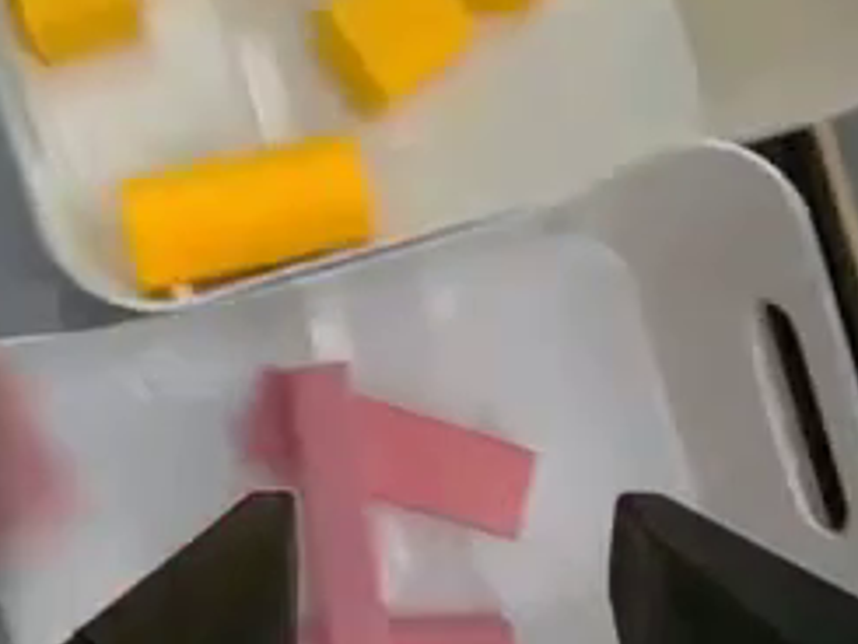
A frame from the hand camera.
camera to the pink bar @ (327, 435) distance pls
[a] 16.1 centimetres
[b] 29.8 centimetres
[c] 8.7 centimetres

b

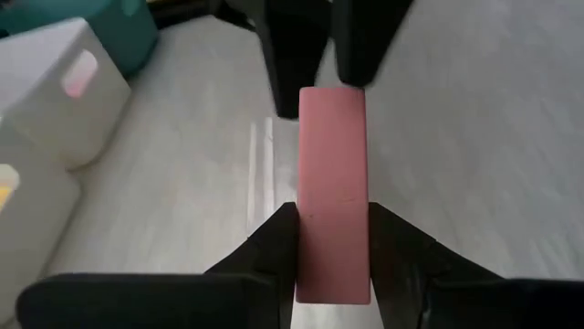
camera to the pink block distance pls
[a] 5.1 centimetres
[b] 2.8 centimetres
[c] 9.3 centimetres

c

